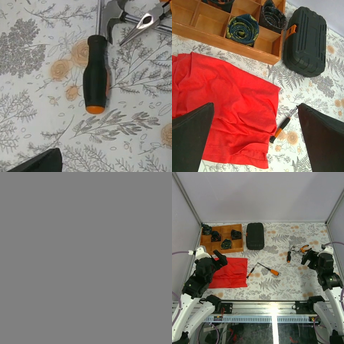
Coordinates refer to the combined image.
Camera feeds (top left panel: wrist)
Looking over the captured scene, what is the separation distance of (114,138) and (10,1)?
27.1 centimetres

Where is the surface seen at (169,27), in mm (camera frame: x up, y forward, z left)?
(69, 341, -97)

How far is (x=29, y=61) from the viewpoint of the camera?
43.5 centimetres

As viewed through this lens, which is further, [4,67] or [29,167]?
[4,67]

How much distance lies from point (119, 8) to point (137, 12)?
0.079 ft

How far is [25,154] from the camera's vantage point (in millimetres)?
397

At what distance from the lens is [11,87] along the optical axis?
0.437 metres

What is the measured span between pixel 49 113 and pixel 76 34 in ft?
0.365

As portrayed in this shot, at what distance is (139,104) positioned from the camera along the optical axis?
1.132 ft

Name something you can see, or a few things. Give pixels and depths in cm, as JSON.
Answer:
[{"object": "black-handled screwdriver", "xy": [96, 72], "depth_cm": 35.0}]

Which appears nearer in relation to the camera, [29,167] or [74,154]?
[29,167]

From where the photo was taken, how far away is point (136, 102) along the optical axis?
1.140ft

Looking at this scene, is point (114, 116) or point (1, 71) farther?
point (1, 71)

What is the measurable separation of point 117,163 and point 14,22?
0.857ft

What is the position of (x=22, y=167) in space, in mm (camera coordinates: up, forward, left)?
(-31, 116, 24)

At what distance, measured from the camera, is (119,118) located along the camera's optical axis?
1.153 feet

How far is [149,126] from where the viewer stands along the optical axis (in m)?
0.332

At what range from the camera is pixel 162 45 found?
1.156 ft
